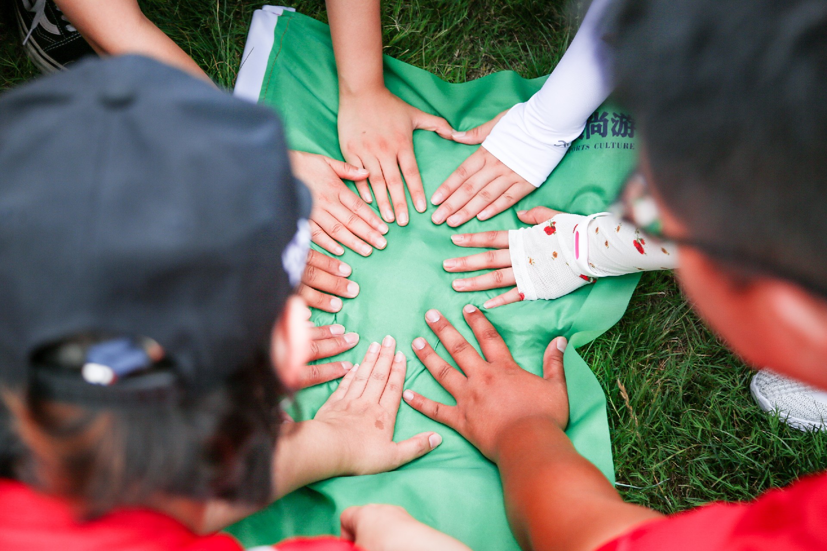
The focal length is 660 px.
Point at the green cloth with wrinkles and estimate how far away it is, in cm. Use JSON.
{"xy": [424, 284], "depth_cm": 77.1}
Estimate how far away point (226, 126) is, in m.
0.413
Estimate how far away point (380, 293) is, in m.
0.765
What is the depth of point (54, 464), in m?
0.413
